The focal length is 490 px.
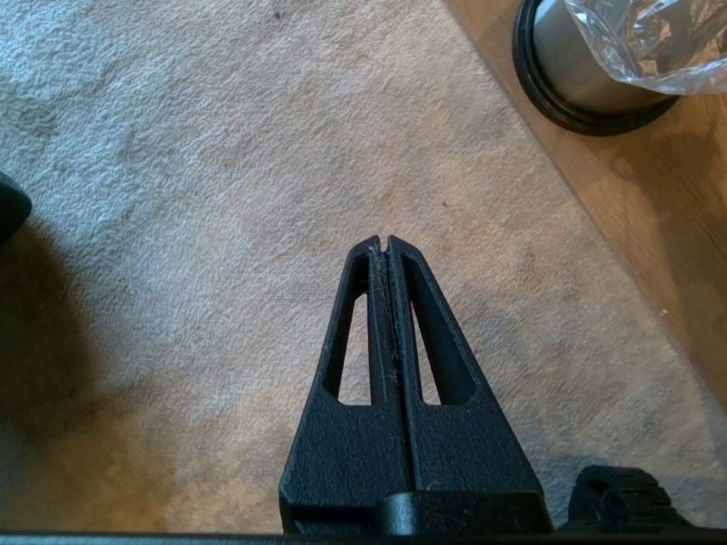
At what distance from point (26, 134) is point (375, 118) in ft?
1.45

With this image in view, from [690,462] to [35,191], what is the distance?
91.2 centimetres

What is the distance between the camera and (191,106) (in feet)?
2.03

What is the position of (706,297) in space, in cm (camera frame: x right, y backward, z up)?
(44.4, -66.0, -3.3)

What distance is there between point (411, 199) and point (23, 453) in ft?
1.95

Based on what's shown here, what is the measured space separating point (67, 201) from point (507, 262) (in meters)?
0.56

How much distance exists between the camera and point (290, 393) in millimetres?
628

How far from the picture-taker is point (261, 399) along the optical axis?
24.62 inches

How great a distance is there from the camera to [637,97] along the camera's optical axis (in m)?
0.57

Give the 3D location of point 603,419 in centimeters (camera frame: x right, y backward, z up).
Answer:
(30.9, -65.1, -19.1)

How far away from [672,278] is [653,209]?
3.63 inches

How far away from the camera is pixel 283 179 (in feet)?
2.05

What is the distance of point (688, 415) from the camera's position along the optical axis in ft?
2.15

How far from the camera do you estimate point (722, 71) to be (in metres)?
0.35

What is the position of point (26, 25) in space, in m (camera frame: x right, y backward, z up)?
(-0.426, -0.607, 0.312)

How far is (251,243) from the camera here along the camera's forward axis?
624mm

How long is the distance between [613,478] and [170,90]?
0.72 m

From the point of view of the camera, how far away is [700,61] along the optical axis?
35.4 centimetres
